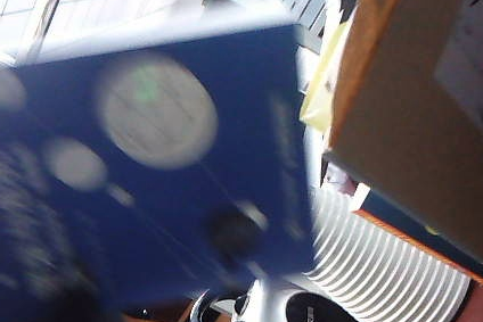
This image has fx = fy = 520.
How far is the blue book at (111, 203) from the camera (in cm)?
31.9
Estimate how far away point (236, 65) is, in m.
0.269
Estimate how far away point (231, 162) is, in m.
0.296
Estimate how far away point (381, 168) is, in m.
0.166
